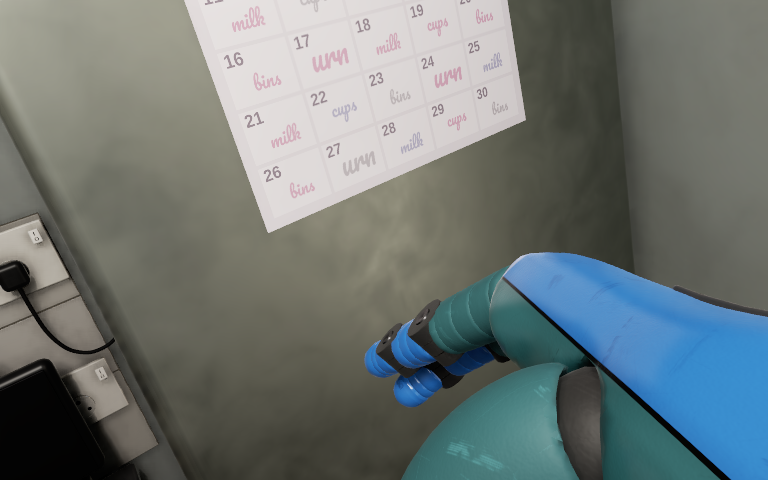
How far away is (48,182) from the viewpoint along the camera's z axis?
33.9 cm

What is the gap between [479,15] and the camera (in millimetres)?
501

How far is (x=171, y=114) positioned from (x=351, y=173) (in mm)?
150

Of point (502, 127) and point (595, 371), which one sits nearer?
point (595, 371)

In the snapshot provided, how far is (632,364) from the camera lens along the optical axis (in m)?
0.073

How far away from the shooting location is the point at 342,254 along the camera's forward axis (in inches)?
18.35

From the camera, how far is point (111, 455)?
37.87 inches

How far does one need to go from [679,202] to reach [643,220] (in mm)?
63

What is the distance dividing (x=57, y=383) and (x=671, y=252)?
0.927m

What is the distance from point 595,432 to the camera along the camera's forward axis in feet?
0.248

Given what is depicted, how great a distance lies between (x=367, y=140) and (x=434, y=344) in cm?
31.5

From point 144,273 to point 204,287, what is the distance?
0.145 feet

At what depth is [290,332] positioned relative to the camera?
1.482 ft

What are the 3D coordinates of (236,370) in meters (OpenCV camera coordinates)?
(-0.119, 0.105, 0.431)

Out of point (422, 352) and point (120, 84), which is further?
point (120, 84)

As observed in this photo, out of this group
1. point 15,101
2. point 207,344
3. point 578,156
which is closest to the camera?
point 15,101

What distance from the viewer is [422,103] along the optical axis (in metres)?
0.483

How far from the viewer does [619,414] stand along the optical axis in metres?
0.069

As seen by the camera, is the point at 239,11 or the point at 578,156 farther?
the point at 578,156

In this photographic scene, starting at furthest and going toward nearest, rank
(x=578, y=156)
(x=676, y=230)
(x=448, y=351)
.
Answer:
(x=676, y=230) > (x=578, y=156) > (x=448, y=351)

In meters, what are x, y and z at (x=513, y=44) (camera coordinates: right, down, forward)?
(0.128, -0.194, 0.530)

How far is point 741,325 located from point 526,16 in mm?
530

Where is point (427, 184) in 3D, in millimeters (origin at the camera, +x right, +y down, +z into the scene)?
(41, -52, 503)
